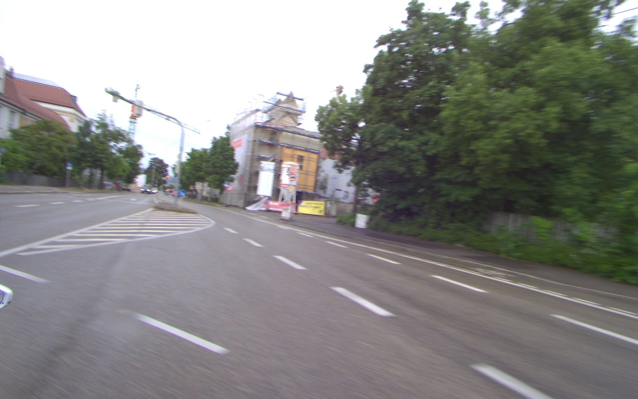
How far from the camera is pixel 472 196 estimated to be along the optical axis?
18.3 metres

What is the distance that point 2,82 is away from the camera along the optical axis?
39.5m

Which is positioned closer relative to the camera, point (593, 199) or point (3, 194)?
point (593, 199)

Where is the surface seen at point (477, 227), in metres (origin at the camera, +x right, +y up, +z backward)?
(8.78, -1.01, -18.31)

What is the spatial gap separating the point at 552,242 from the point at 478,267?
5.04m

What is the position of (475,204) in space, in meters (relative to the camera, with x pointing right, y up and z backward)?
(8.47, 0.20, -17.90)

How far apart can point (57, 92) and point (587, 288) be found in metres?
87.8

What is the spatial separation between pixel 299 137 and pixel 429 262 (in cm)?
3988

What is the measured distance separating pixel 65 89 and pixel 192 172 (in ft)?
117

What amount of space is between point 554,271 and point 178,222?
600 inches

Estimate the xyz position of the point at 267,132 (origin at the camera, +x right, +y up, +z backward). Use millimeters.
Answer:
(-7661, 10590, -47560)

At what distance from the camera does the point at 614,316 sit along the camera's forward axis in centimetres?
696

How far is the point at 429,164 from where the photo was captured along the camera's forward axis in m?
21.3

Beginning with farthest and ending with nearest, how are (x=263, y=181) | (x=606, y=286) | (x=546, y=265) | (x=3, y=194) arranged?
1. (x=263, y=181)
2. (x=3, y=194)
3. (x=546, y=265)
4. (x=606, y=286)

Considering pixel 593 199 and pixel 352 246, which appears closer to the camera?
pixel 352 246

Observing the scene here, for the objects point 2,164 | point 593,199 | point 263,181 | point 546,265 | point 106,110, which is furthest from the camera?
point 106,110

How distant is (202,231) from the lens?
40.0 ft

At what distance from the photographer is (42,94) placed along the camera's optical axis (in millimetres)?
65568

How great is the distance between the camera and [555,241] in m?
14.8

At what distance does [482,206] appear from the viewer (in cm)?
1730

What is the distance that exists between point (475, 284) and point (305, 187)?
4069 centimetres

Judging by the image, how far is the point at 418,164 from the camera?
60.7 ft

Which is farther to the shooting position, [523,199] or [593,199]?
[523,199]
